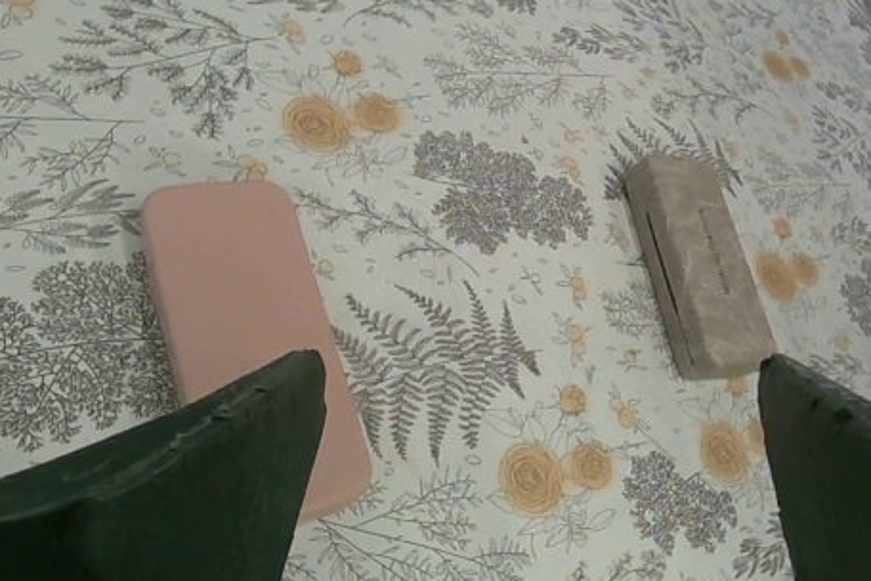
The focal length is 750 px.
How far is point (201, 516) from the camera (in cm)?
9.6
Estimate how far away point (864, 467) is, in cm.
9.9
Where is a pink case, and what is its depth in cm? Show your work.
Location: (232, 276)
Edges: (175, 372), (328, 325)
Apparent size = √((328 - 175)² + (372 - 325)²) = 160 px
Real size ≈ 6.8 cm
Distance = focal length · real size / apparent size = 750 · 6.8 / 160 = 31.9 cm
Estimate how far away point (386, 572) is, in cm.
34.6
